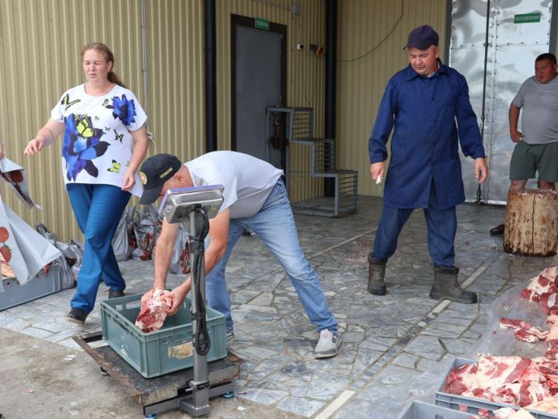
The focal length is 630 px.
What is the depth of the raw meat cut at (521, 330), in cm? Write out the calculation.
Opposite edges: (499, 321), (545, 340)
Physical span ≈ 35.7 cm
Apparent span = √((545 − 499)² + (340 − 321)²) = 50 px
Depth = focal length × physical span / apparent span = 630 × 35.7 / 50 = 449.8 cm
